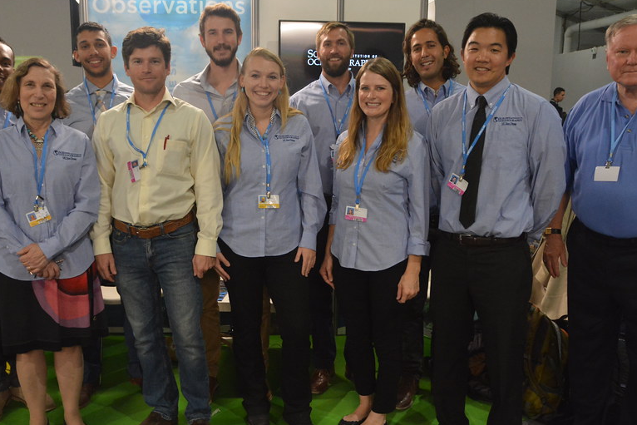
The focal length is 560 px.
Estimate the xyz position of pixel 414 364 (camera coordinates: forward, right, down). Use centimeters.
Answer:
(294, 51, 81)

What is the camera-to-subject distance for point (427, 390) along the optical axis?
3032 millimetres

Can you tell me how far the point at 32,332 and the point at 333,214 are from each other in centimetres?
134

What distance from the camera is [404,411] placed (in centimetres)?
280

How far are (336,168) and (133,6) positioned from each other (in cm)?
267

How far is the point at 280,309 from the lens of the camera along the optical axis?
242 centimetres

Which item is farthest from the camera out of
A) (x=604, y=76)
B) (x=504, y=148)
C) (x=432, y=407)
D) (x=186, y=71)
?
(x=604, y=76)

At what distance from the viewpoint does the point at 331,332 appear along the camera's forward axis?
310 cm

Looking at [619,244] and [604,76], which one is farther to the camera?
[604,76]

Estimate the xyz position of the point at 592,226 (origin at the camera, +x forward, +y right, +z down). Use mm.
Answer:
(2174, 1061, 55)

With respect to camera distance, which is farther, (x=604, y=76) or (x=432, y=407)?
(x=604, y=76)

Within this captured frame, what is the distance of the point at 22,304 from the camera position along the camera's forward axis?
220 cm

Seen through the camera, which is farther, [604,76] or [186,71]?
[604,76]

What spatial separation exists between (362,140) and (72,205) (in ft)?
3.98

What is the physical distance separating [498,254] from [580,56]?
16625 millimetres

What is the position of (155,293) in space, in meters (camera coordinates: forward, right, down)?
(2.39, -0.70, 0.35)

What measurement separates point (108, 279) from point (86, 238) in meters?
0.20

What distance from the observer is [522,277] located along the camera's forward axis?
2078mm

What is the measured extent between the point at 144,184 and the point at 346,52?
1.27m

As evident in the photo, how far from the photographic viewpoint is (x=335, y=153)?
257 centimetres

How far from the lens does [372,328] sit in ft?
7.89

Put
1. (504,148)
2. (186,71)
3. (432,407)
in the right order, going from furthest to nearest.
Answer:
(186,71)
(432,407)
(504,148)

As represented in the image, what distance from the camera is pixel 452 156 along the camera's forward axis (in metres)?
2.18
